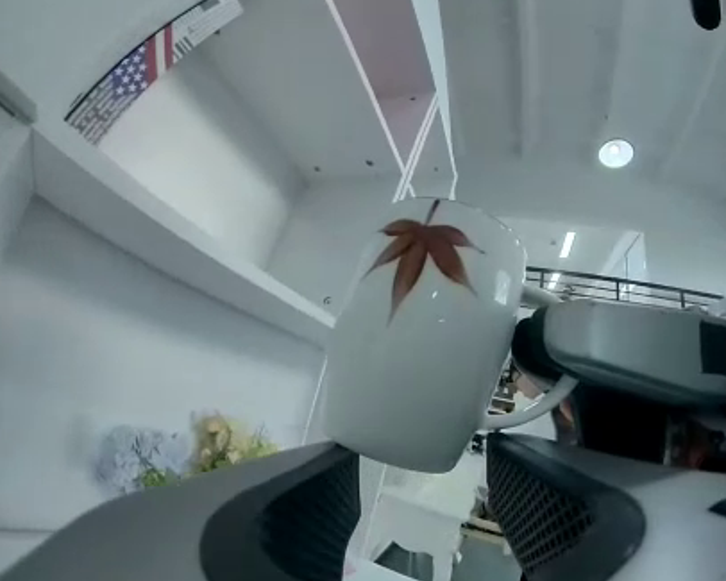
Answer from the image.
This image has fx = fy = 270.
> What's the camera depth reading for point <188, 165>?
About 39.3 centimetres.
> Now find how far point <188, 165> is from point <590, 247>.
About 656.9 centimetres.
> What depth would a depth sensor at the camera report for point <358, 99>?
About 37.8 centimetres.
> Please tell me whether point <210, 372> or point <590, 247> is farther from the camera.
Point <590, 247>.
